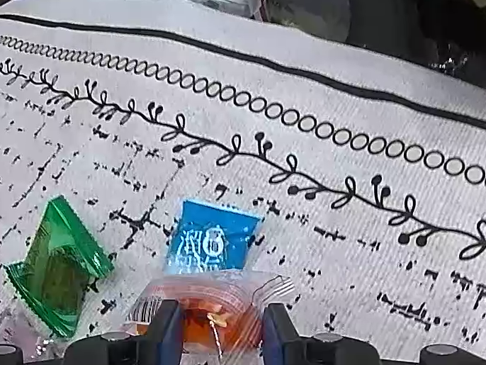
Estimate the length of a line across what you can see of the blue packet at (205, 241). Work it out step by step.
Actual size ~ 3.6 cm
Edges: (173, 233), (246, 252)
Size in pixels = sqrt((246 - 173)**2 + (252 - 233)**2) = 75 px
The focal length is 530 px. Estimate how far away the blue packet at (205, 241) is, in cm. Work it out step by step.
Distance from the camera = focal length * actual size / size in pixels = 530 * 3.6 / 75 = 25.4 cm
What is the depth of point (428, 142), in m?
0.245
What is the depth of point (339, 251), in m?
0.238
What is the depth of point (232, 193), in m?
0.277
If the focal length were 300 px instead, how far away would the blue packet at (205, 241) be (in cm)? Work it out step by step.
Distance from the camera = focal length * actual size / size in pixels = 300 * 3.6 / 75 = 14.4 cm
